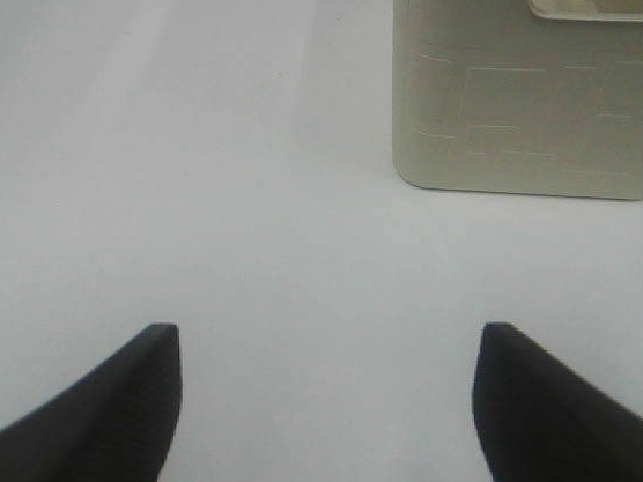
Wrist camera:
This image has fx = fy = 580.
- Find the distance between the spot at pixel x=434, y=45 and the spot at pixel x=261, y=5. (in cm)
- about 34.1 cm
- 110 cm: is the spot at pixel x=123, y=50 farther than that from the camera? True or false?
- false
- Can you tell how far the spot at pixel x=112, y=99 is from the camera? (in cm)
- about 53.5 cm
